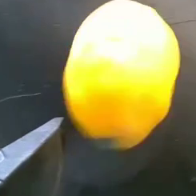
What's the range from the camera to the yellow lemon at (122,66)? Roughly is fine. It's roughly 9 cm from the lens.
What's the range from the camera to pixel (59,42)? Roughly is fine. It's roughly 16 cm from the lens.
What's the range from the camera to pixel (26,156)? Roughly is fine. It's roughly 7 cm from the lens.
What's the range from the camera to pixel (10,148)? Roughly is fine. It's roughly 8 cm from the lens.
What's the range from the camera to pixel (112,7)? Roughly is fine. It's roughly 11 cm from the lens.
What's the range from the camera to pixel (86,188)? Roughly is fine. It's roughly 12 cm from the lens.
